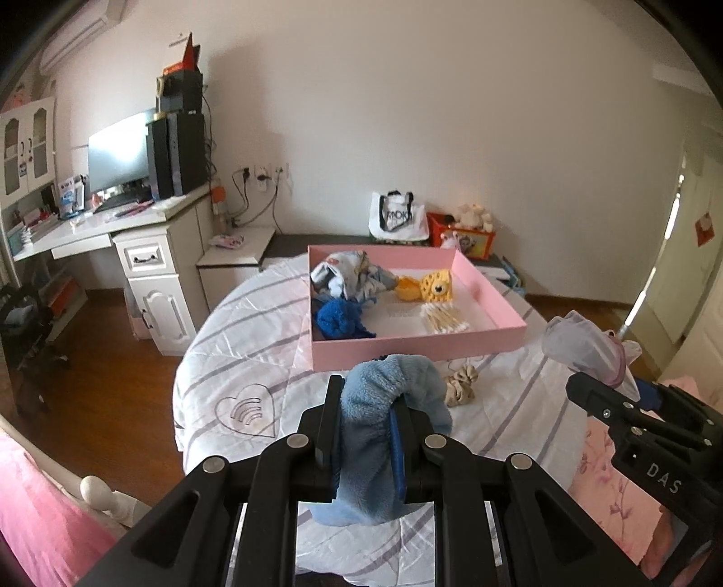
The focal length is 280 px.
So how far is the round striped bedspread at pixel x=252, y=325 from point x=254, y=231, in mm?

1145 millimetres

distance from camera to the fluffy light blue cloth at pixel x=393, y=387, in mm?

102 millimetres

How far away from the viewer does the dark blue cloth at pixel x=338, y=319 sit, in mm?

318 millimetres

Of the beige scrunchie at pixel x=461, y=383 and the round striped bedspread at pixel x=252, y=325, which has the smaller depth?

The beige scrunchie

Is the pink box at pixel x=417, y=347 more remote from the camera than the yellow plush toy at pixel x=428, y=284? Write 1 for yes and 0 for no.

0

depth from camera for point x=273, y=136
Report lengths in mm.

1092 millimetres

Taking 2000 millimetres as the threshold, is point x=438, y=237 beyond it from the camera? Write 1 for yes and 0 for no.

0

